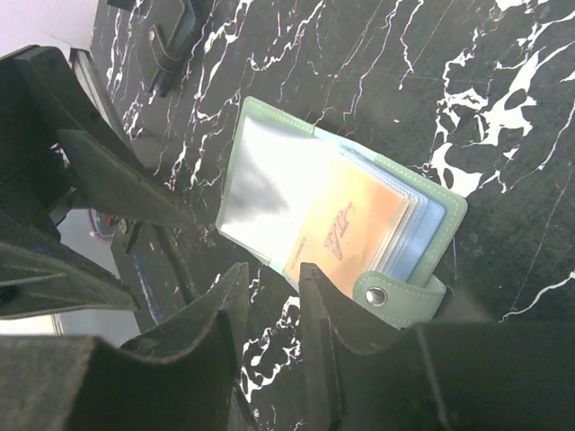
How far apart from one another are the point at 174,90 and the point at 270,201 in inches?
8.33

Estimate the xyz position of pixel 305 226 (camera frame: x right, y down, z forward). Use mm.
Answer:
(11, 7, 244)

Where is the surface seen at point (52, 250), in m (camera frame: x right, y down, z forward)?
(-0.105, 0.016, 0.170)

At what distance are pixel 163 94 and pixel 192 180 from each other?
11.1 cm

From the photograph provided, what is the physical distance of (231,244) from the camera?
0.331m

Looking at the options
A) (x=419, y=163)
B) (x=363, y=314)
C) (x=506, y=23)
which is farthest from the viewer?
(x=419, y=163)

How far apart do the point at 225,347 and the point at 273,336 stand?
8.33 inches

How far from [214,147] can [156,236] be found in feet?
0.521

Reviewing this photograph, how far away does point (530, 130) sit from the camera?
16.3 cm

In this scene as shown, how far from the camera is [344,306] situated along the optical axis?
9.5 centimetres

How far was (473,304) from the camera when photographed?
0.182 m

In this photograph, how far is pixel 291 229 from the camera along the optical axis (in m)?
0.254

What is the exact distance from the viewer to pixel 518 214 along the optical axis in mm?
167

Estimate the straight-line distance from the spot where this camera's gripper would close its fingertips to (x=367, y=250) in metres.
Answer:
0.077

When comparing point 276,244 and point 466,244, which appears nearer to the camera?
point 466,244

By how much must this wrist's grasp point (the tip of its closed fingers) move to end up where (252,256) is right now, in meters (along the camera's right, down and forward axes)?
(-0.022, 0.012, 0.160)

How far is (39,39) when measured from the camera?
0.635m

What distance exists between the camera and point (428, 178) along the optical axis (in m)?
0.197

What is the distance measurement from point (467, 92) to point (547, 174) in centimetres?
5.2

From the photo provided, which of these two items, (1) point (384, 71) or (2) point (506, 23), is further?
(1) point (384, 71)

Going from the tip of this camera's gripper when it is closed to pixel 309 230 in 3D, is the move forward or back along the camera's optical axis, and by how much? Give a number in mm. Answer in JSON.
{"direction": "forward", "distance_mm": 92}

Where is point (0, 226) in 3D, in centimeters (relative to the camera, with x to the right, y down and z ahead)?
(-12.2, 0.5, 16.1)

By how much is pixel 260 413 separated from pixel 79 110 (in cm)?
25.2

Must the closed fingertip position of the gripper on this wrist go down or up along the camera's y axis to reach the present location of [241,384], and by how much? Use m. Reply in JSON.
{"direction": "down", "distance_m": 0.122}

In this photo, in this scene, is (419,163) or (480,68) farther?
(419,163)

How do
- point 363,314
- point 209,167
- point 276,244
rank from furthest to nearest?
point 209,167 → point 276,244 → point 363,314

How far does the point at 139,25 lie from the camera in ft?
1.539
